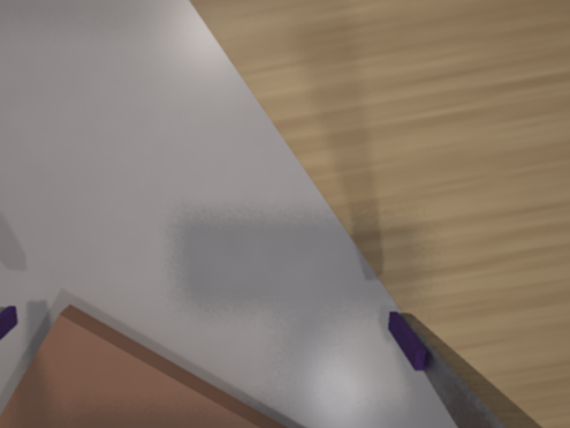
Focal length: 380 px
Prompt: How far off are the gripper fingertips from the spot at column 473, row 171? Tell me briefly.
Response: approx 8.4 centimetres

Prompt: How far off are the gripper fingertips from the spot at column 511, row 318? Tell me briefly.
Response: approx 9.1 centimetres

